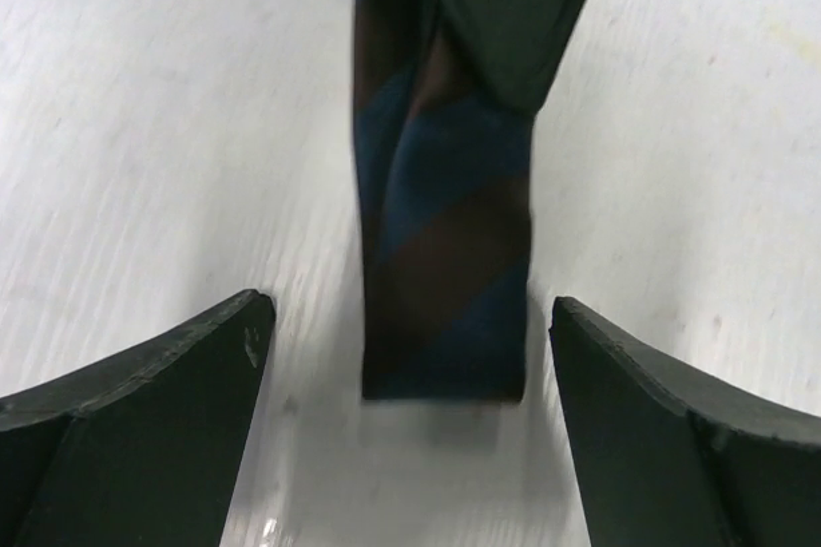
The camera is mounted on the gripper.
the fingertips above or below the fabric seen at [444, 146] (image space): below
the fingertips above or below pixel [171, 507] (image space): above
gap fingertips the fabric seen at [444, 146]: 4.2 cm
